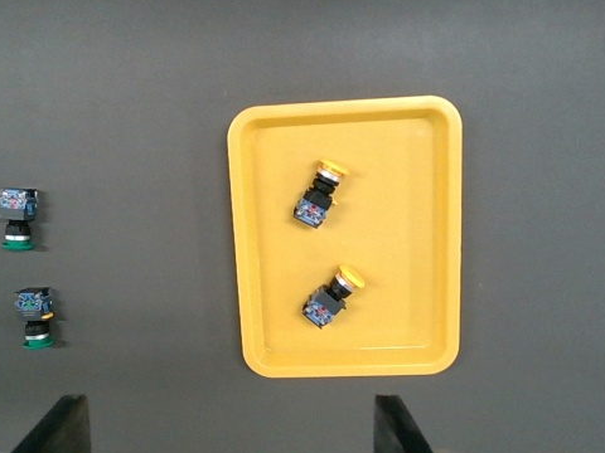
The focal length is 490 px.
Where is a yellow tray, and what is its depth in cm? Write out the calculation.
Pixel: (392, 225)
Edges: (343, 102), (354, 375)
Size in pixels = √((354 - 343)² + (375 - 102)²) = 273 px
Actual size ≈ 32.8 cm
Depth = focal length · actual size / size in pixels = 490 · 32.8 / 273 = 58.9 cm
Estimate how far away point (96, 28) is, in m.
0.58
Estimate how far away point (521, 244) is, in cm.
58.3
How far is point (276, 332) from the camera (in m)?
0.63
